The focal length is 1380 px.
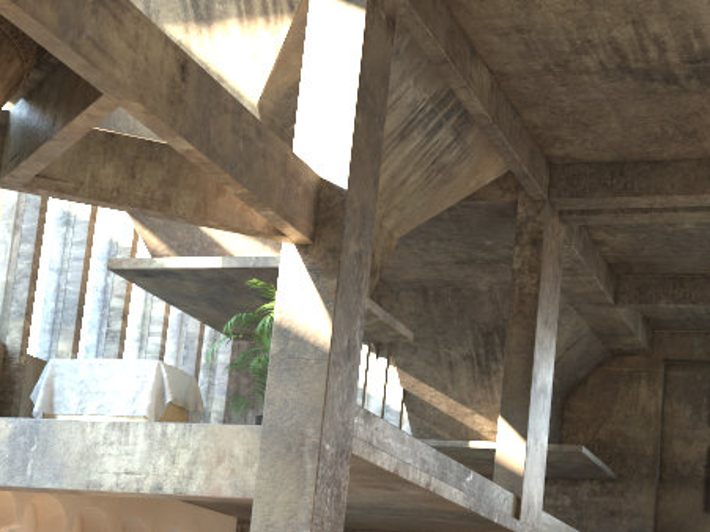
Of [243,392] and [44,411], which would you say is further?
[243,392]

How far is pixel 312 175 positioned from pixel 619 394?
54.9 feet

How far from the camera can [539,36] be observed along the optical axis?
16.8 metres

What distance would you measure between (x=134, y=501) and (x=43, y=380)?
299 centimetres

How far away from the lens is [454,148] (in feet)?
62.5

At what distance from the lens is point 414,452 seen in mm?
15416

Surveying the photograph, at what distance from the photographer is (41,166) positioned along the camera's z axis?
11.9m

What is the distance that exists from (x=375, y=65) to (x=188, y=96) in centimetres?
323

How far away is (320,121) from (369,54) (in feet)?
2.72

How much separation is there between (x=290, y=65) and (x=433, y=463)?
4730 mm

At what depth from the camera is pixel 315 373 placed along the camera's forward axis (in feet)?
41.7

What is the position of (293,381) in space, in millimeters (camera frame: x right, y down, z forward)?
(-565, 1064, 12763)

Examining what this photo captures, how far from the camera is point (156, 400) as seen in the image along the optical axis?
14520 millimetres

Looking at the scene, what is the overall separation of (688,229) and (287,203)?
37.8 feet

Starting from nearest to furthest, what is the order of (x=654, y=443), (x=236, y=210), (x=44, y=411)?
(x=236, y=210) < (x=44, y=411) < (x=654, y=443)

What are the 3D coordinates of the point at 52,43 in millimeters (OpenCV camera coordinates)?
(-1977, -1434, 9568)

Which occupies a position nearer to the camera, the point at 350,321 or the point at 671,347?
the point at 350,321

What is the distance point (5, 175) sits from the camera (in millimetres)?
12271

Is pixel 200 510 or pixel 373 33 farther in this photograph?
pixel 200 510

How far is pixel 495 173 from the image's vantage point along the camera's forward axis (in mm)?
20233

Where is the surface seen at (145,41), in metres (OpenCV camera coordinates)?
(-1.51, -1.59, 10.51)

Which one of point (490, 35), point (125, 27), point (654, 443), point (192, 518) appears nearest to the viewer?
point (125, 27)

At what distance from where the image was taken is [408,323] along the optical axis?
26.0m
